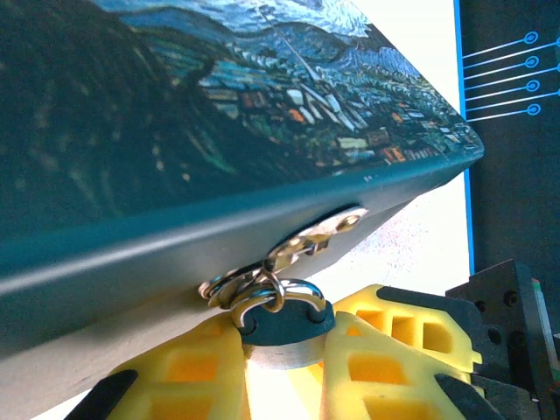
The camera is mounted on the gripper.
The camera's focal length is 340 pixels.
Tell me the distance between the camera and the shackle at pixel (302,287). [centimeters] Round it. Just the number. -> 8
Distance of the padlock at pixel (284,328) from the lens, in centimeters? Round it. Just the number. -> 8
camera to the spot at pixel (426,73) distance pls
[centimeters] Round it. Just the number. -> 44
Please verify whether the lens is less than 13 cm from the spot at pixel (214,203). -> Yes.
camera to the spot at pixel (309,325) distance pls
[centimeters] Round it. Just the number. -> 8
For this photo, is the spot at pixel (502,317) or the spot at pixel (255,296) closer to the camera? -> spot at pixel (255,296)
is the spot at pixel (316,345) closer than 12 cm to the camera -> Yes.
